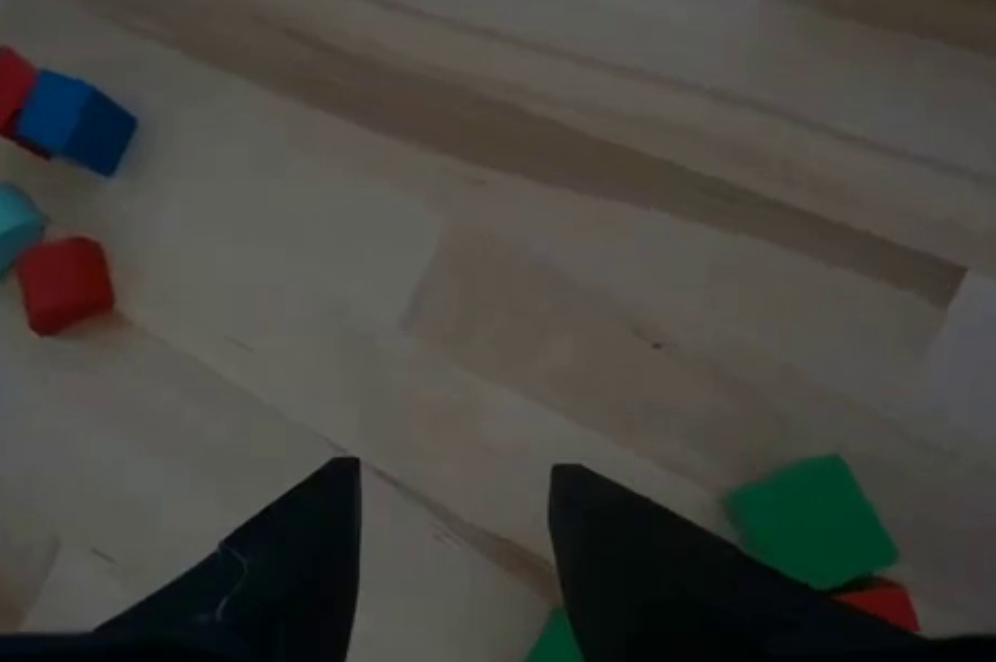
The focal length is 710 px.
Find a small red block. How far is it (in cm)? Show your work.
Pixel: (64, 266)
Edge pixels: (22, 294), (108, 273)
Apparent size = √((108 - 22)² + (294 - 273)²) = 89 px
Real size ≈ 3.5 cm
Depth = focal length · real size / apparent size = 710 · 3.5 / 89 = 27.9 cm
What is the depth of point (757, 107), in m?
0.233
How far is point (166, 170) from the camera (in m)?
0.304
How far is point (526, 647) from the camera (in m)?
0.230
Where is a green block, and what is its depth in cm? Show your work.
Pixel: (805, 517)
Edge pixels: (781, 470), (838, 585)
Apparent size = √((838 - 781)² + (585 - 470)²) = 128 px
Real size ≈ 3.1 cm
Depth = focal length · real size / apparent size = 710 · 3.1 / 128 = 17.2 cm
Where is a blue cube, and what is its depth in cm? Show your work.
Pixel: (77, 125)
Edge pixels: (61, 154), (94, 88)
Apparent size = √((94 - 61)² + (154 - 88)²) = 74 px
Real size ≈ 3.0 cm
Depth = focal length · real size / apparent size = 710 · 3.0 / 74 = 28.8 cm
